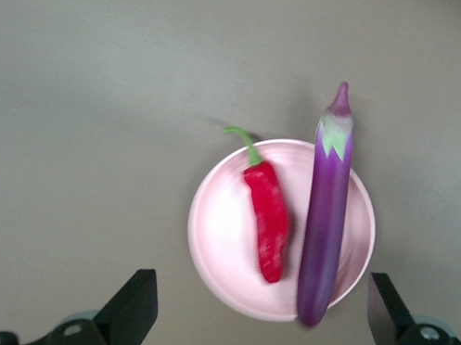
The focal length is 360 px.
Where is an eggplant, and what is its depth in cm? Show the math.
Position in the image: (333, 152)
Edge pixels: (312, 327), (341, 84)
Span in the image = sqrt((341 - 312)^2 + (327 - 84)^2) = 245 px
Actual span ≈ 24.3 cm
Distance from the camera = focal length * actual span / span in the image = 360 * 24.3 / 245 = 35.7 cm
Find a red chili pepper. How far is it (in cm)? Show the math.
Position in the image: (261, 178)
Edge pixels: (247, 134), (282, 272)
Span in the image = sqrt((282 - 247)^2 + (272 - 134)^2) = 142 px
Actual span ≈ 15.4 cm
Distance from the camera = focal length * actual span / span in the image = 360 * 15.4 / 142 = 39.0 cm
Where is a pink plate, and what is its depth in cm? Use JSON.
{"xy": [222, 231], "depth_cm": 40.1}
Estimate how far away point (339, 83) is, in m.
0.398
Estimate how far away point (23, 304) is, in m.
0.421
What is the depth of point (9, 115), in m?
0.407
